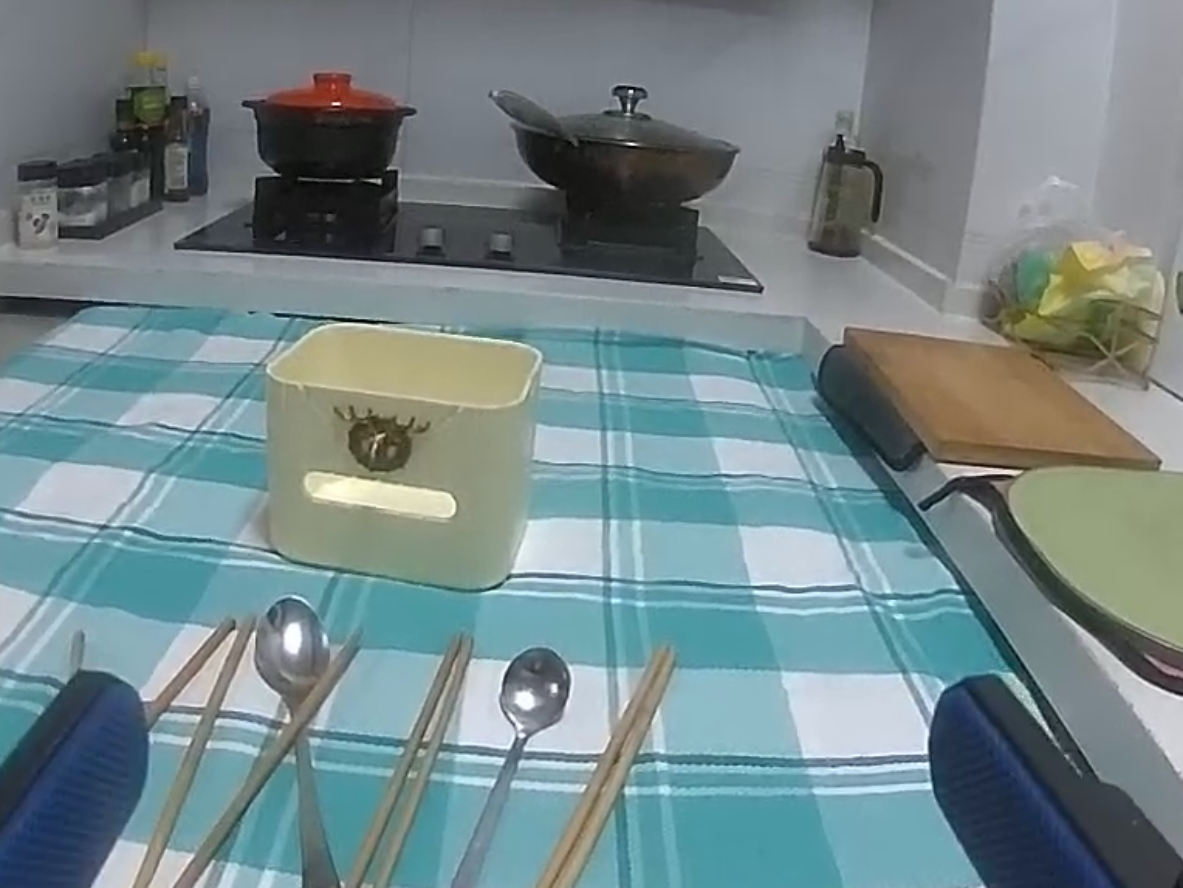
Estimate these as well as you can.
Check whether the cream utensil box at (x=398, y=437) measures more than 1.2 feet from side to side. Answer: Nope
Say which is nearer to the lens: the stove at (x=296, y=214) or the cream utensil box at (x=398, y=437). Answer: The cream utensil box
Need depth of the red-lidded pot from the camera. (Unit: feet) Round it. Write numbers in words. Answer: Four feet
